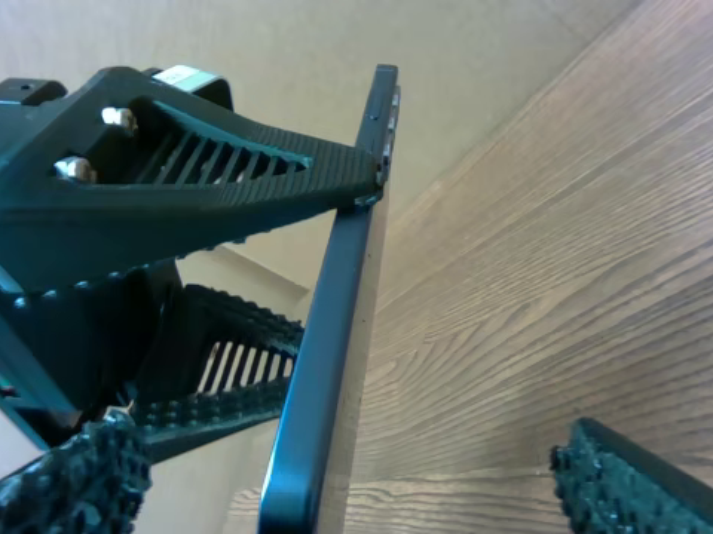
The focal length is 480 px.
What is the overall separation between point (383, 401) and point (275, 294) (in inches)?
21.79

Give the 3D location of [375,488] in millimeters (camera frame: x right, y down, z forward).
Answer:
(17, 201, 436)

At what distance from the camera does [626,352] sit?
0.875 feet

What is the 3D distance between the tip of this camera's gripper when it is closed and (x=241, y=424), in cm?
7.5

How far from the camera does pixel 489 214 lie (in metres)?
0.469

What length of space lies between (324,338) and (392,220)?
2.086 ft

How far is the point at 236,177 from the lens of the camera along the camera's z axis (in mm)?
110

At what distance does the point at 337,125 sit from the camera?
23.61 inches

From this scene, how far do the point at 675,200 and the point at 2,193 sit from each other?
1.050 feet

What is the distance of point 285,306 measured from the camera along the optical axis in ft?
3.307

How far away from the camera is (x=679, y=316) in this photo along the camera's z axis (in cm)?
24.7

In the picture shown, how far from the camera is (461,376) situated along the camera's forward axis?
0.394 m

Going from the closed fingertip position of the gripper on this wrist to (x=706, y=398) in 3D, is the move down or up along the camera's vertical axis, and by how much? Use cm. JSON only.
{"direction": "down", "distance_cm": 2.6}

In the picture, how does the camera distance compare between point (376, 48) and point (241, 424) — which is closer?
point (241, 424)

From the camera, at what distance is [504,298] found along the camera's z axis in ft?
1.274

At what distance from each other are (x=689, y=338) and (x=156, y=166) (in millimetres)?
254

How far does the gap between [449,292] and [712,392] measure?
0.869ft

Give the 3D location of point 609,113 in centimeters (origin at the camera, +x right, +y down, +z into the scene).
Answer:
(19.7, -12.0, 37.0)

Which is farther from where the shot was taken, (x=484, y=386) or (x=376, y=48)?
(x=376, y=48)

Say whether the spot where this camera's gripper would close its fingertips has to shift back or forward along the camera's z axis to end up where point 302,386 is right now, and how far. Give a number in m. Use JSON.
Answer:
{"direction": "back", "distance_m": 0.018}

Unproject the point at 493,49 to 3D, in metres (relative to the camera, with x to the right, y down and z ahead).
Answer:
(0.136, -0.216, 0.474)

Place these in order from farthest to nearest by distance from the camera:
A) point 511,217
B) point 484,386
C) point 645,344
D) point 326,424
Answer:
point 511,217, point 484,386, point 645,344, point 326,424

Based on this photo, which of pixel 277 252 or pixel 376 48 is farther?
pixel 277 252

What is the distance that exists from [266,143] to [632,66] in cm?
37.5

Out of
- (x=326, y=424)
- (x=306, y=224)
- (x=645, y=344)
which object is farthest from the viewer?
(x=306, y=224)

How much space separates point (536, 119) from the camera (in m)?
0.466

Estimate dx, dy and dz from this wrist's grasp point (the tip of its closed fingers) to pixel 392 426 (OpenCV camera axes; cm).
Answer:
(3.4, 11.7, 36.1)
